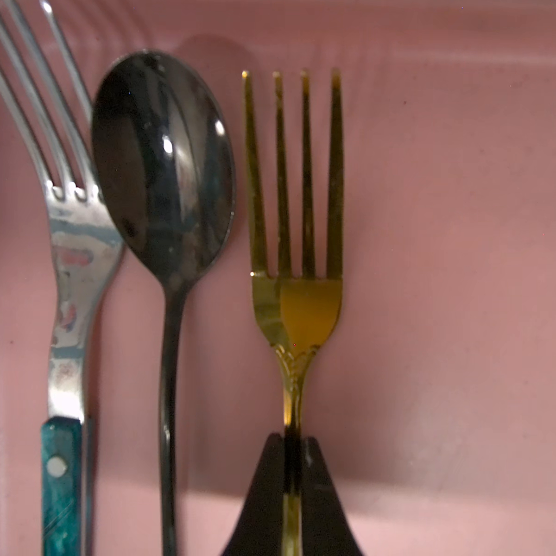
Splitting the image down the middle and listing items per half, on which half's list, left or right, does the teal handle near x=62, y=501 appear?
A: right B: left

B: left

If a robot told to pick up whichever of the black spoon near x=163, y=159 or the gold fork near x=309, y=311 is on the right grabbed the wrong one, which did it grab?
A: the gold fork B: the black spoon

B: the black spoon

To find the black spoon near x=163, y=159 in the image after spotting the gold fork near x=309, y=311, should I look left or right?
A: left B: right

A: left

In top-left-origin pixel coordinates, would checking whether the y of the gold fork near x=309, y=311 exceeds the y of the black spoon near x=163, y=159 return true?
A: no B: yes

B: yes

